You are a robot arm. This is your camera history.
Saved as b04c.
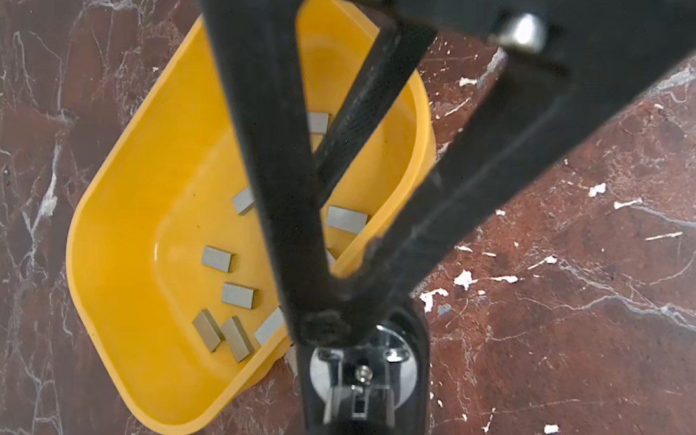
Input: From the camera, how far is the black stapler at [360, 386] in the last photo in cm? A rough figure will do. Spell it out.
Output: nine centimetres
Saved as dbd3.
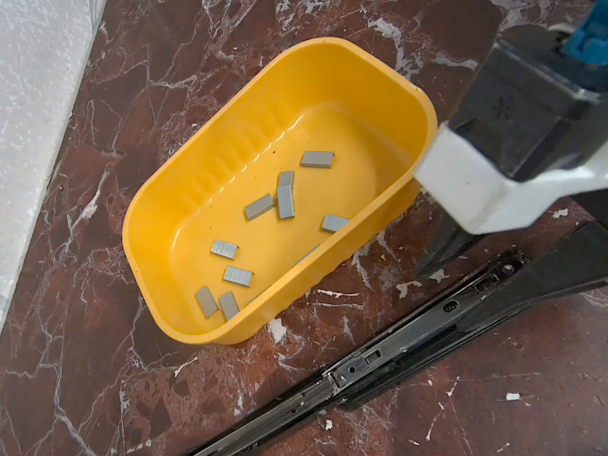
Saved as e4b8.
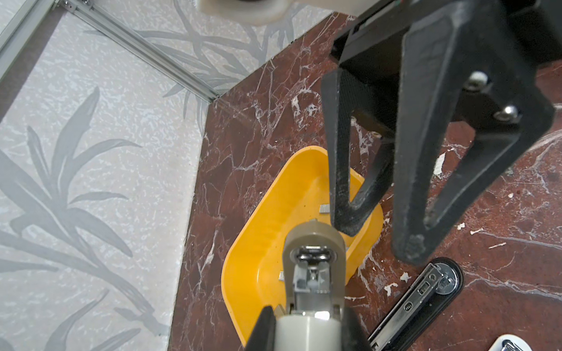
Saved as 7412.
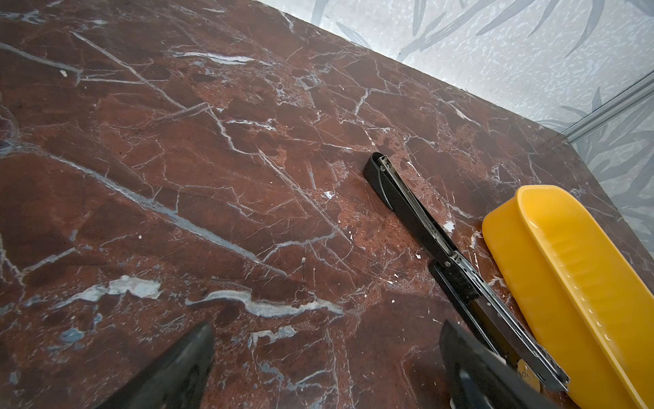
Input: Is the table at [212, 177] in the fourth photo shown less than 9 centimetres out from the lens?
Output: no
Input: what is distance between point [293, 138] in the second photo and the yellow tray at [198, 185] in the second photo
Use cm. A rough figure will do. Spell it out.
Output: ten centimetres
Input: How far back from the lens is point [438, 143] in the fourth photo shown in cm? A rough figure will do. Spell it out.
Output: forty centimetres
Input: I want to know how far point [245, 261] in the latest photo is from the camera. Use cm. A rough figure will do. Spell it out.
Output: twenty centimetres
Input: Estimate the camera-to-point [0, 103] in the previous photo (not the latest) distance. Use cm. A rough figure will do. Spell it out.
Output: fifty-two centimetres
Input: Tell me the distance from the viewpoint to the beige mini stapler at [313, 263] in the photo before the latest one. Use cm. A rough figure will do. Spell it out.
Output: ten centimetres
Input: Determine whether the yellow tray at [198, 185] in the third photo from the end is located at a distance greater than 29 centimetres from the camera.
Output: yes
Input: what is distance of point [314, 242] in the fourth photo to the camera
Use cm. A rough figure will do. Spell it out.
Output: twenty-three centimetres
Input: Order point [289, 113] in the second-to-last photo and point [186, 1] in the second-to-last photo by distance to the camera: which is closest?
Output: point [289, 113] in the second-to-last photo
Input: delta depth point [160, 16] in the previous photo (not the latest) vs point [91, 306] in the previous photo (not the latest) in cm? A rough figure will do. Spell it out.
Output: fifteen centimetres
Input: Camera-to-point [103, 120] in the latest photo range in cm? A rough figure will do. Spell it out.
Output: twenty-one centimetres
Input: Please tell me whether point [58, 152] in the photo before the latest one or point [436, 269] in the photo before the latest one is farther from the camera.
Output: point [58, 152] in the photo before the latest one
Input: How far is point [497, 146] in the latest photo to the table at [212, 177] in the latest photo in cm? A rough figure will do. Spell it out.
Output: fifty-four centimetres
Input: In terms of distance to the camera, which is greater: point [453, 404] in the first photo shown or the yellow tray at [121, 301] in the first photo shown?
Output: the yellow tray at [121, 301] in the first photo shown
